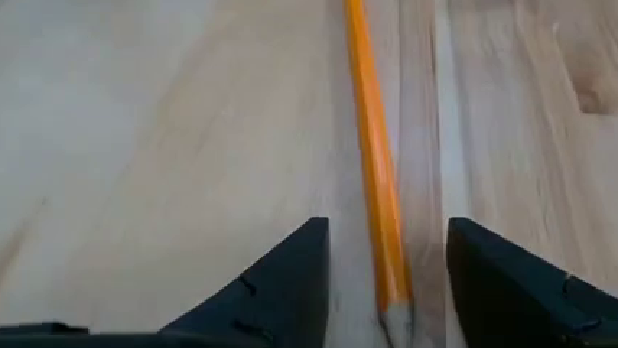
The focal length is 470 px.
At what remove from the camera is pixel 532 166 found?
0.404 feet

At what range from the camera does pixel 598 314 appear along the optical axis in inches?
2.35

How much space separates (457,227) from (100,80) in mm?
127

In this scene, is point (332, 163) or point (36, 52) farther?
point (36, 52)

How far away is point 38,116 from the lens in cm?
15.3

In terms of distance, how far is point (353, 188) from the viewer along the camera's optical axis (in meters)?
0.124

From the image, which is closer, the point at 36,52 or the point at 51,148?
the point at 51,148

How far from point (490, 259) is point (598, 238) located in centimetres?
4.7

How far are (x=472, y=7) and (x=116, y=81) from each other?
0.132 m

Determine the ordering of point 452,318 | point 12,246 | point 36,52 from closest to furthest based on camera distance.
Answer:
1. point 452,318
2. point 12,246
3. point 36,52

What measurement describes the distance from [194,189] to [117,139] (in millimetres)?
33

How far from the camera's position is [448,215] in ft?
0.379

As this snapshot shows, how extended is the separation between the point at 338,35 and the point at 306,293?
11.6 cm

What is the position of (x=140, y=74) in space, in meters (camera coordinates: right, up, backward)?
(-0.057, 0.034, -0.163)

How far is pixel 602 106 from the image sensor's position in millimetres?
135

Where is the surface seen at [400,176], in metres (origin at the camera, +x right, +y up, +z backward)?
(0.025, -0.001, -0.125)

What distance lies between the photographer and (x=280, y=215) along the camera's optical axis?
120mm

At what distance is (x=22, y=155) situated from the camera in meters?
0.142

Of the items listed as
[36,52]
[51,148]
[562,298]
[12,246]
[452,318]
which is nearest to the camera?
[562,298]

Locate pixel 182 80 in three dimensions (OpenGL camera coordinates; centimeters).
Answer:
(-4.2, 3.1, -15.9)

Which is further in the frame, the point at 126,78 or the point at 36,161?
the point at 126,78

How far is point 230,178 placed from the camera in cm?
13.0

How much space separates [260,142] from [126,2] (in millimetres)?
102
